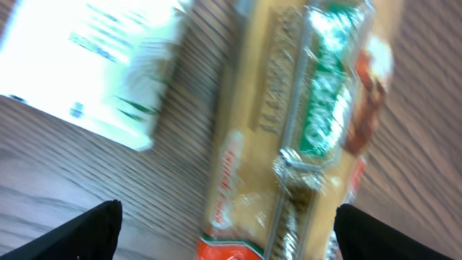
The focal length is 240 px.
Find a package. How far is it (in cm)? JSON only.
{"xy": [307, 76], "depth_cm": 10.0}
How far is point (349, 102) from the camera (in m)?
0.103
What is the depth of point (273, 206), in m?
0.107
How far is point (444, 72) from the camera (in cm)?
16.0
